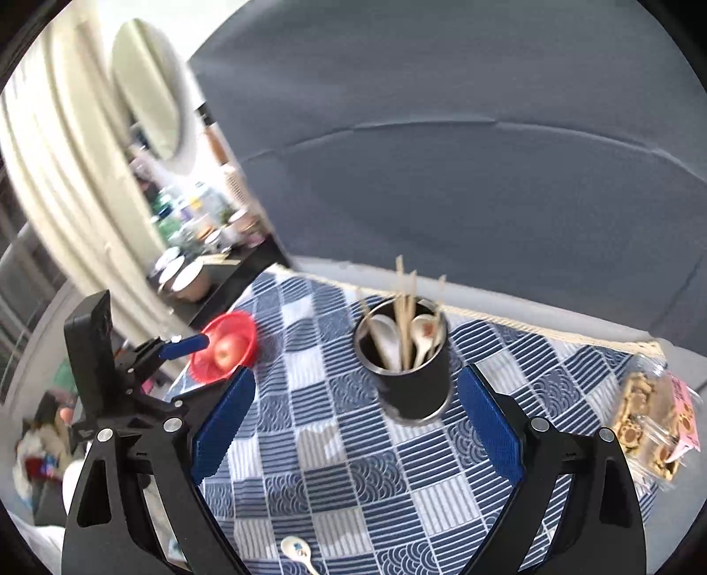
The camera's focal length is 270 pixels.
pixel of the black cylindrical utensil holder: [409, 376]
